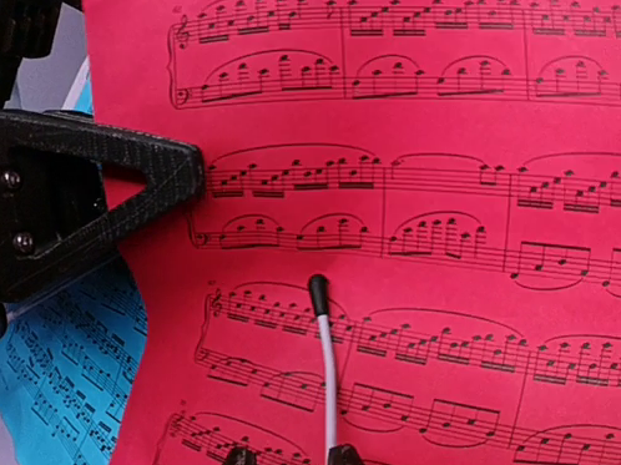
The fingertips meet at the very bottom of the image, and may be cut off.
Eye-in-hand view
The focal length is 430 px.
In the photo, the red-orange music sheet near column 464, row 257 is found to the right of the gripper.
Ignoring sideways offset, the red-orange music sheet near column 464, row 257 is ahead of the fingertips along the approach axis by 2.8 centimetres.
